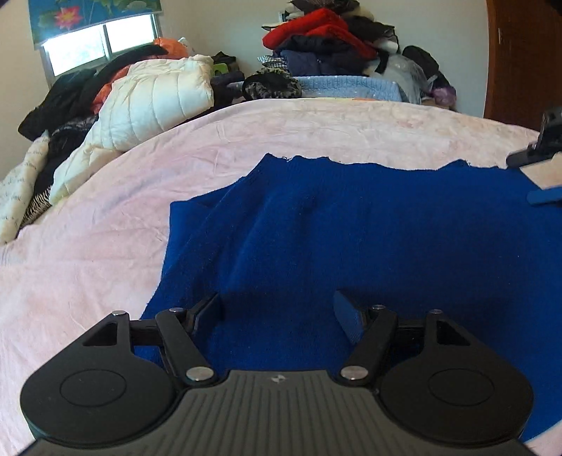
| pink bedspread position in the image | (105, 245) |
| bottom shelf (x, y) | Not in view |
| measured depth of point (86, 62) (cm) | 124.9 |
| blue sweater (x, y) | (351, 224) |
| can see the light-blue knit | Yep |
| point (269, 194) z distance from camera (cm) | 24.2 |
